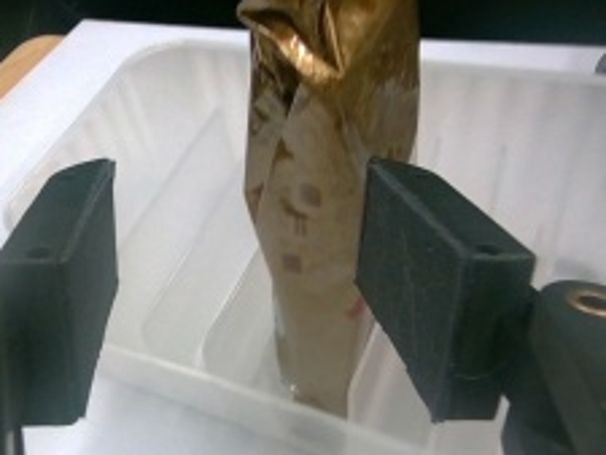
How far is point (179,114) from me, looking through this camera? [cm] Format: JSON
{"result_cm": 31.0}
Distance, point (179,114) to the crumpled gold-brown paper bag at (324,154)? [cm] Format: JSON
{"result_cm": 19.0}
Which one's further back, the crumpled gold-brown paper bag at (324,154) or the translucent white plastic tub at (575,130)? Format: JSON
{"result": "translucent white plastic tub"}
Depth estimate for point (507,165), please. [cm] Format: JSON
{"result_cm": 26.6}
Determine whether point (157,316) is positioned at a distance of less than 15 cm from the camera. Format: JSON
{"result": false}
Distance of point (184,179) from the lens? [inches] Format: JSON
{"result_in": 11.8}
